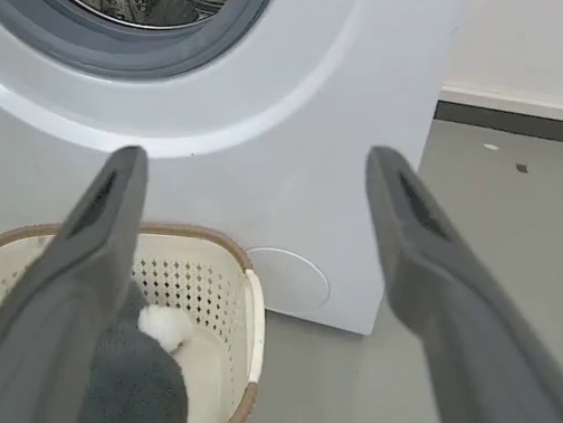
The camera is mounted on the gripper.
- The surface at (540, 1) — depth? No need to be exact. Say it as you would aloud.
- eighty-four centimetres
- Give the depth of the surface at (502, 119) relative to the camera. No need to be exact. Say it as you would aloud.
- ninety-nine centimetres
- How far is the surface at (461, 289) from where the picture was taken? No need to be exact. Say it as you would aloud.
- eight centimetres
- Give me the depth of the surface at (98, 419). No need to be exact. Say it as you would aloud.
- forty-eight centimetres
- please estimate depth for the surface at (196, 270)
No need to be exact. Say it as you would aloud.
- sixty-two centimetres
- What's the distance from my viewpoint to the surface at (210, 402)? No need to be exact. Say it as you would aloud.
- sixty centimetres
